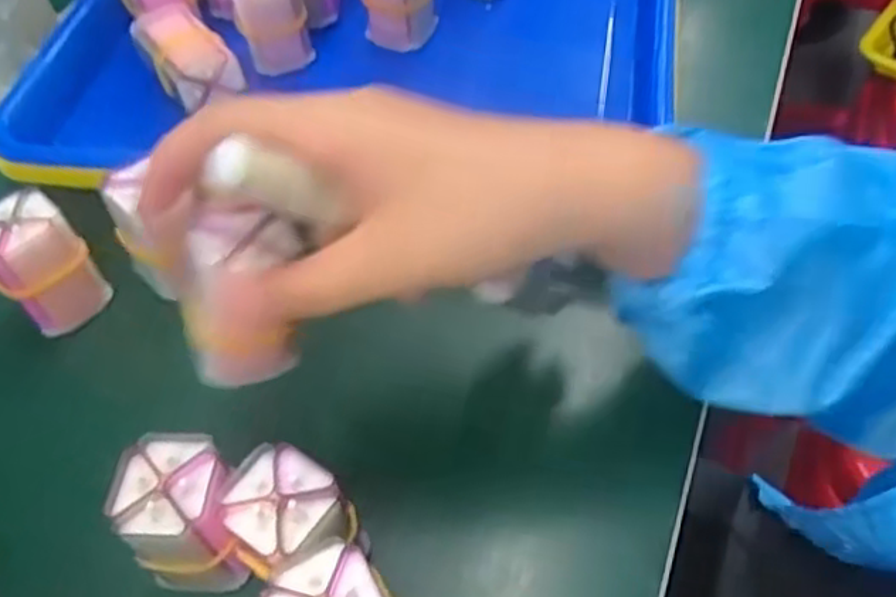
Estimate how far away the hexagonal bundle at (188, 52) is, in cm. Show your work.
Edges: (160, 8), (216, 96)
True span ≈ 5.4 cm
Span in the image = sqrt((216 - 160)^2 + (96 - 8)^2) = 104 px
Focal length ≈ 840 px
Distance from the camera = focal length * true span / span in the image = 840 * 5.4 / 104 = 43.6 cm
